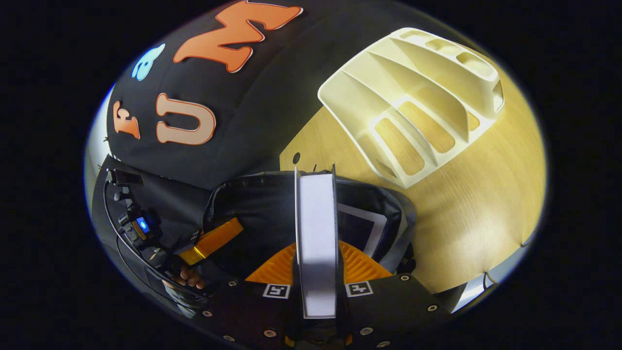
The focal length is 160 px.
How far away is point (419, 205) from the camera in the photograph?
24.1 centimetres

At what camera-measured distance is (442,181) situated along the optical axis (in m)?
0.211

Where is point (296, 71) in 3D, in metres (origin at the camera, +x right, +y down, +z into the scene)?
(-0.051, -0.414, 0.411)

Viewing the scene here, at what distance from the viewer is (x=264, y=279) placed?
76 mm

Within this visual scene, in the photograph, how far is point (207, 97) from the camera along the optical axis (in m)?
0.388

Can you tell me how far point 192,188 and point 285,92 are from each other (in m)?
0.859

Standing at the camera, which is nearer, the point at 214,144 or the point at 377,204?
the point at 377,204

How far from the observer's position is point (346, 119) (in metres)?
0.304

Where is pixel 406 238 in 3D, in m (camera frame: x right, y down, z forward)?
(0.157, 0.114, 0.207)

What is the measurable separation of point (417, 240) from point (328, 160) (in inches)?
14.79

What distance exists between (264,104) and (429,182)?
58.4 centimetres

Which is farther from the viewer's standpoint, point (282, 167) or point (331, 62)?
point (282, 167)

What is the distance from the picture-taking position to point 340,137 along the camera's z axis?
0.485 meters

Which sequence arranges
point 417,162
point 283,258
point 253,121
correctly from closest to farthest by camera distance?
point 283,258 < point 417,162 < point 253,121

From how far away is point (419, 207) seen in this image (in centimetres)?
24.0

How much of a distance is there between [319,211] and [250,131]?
62.9cm

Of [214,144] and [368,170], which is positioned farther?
[214,144]

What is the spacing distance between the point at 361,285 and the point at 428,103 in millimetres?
403

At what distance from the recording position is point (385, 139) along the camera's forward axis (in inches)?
13.34

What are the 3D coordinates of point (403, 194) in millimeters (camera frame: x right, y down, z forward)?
(180, 36, 268)

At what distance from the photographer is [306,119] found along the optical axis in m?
0.664

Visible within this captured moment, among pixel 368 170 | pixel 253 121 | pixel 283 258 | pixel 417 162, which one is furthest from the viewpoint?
pixel 253 121

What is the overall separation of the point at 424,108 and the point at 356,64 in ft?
0.620
